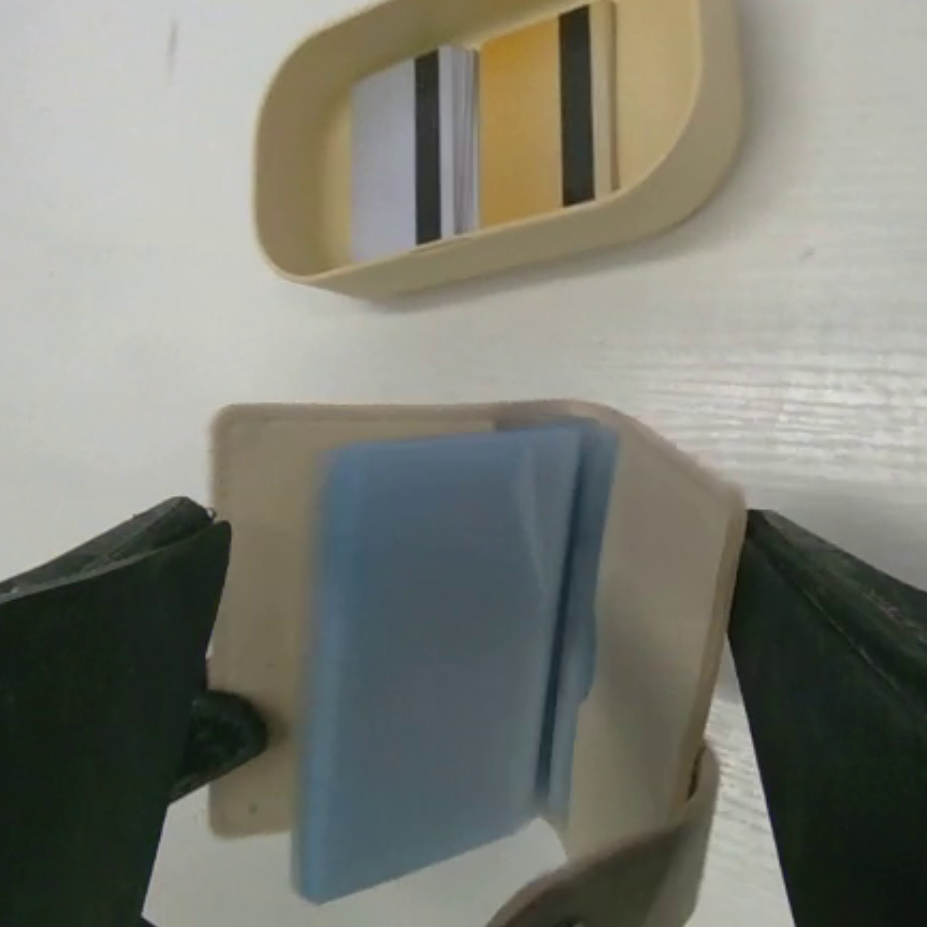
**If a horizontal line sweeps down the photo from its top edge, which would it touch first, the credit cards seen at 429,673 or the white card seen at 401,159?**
The white card

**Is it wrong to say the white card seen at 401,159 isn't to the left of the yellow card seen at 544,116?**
Yes

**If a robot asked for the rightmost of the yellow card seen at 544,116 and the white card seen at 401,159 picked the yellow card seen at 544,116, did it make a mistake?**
No

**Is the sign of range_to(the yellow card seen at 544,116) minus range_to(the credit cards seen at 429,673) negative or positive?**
Positive

